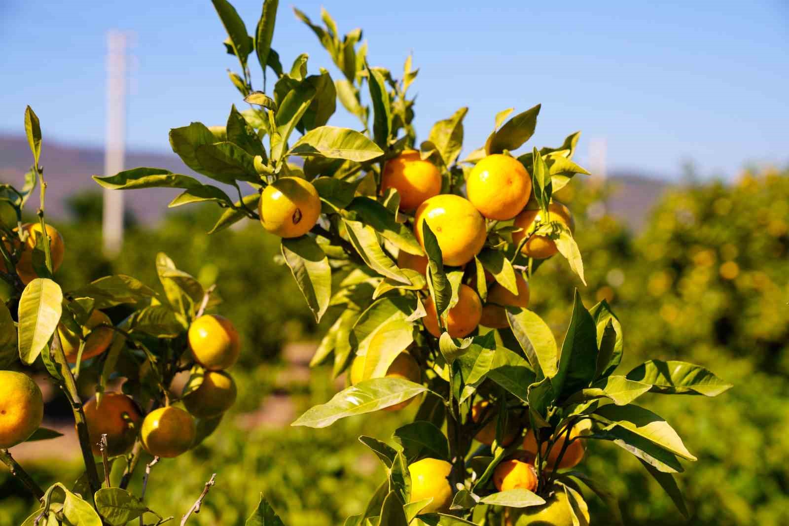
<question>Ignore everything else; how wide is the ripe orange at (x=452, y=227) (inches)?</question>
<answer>2.4 inches</answer>
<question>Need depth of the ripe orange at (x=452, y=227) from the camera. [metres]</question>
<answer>0.804 metres</answer>
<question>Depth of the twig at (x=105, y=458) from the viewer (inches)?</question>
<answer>28.8 inches</answer>
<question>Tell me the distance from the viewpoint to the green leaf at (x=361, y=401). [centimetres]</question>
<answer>75.8 centimetres</answer>
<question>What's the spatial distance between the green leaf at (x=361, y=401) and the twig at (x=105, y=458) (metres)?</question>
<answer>0.223 metres</answer>
